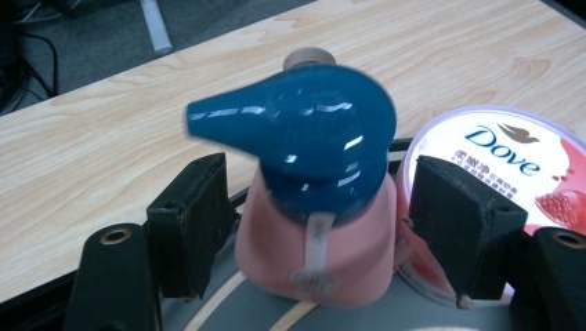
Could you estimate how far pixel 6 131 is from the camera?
268 mm

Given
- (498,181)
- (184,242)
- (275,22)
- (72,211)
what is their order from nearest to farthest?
(184,242)
(498,181)
(72,211)
(275,22)

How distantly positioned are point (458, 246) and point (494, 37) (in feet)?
0.960

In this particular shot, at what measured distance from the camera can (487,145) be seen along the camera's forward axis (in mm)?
148

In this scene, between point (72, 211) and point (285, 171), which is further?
point (72, 211)

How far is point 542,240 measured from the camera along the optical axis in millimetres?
64

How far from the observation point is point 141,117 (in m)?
0.266

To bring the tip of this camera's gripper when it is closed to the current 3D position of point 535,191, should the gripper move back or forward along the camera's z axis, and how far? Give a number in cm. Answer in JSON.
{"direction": "forward", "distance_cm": 2.2}

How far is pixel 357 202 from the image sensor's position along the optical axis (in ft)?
0.273

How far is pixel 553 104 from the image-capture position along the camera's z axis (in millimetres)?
245

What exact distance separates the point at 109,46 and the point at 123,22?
155mm

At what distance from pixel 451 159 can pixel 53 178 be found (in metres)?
0.288

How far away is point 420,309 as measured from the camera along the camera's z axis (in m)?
0.178

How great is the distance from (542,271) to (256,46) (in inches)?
11.60

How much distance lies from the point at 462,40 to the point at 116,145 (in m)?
0.331

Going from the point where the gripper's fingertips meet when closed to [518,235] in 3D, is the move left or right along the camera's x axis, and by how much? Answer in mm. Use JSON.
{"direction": "right", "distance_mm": 43}

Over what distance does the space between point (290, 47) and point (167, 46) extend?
109.3cm

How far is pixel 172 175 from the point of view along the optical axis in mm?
235

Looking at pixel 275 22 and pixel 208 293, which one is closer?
pixel 208 293

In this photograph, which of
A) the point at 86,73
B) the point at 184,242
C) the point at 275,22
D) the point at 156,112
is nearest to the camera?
the point at 184,242

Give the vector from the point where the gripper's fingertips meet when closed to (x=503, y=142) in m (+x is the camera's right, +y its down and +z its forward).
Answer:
(0.095, -0.019, 0.035)

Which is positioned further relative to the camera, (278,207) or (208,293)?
(208,293)

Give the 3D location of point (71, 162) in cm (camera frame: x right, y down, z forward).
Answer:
(-18.5, -0.3, 24.8)

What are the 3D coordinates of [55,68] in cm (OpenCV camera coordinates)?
(-98.8, -40.8, 123.9)

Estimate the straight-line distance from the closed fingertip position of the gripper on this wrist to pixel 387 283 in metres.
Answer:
0.051

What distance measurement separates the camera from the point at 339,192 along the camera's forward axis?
7.2cm

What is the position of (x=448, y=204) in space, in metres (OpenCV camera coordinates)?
(0.043, 0.011, 0.083)
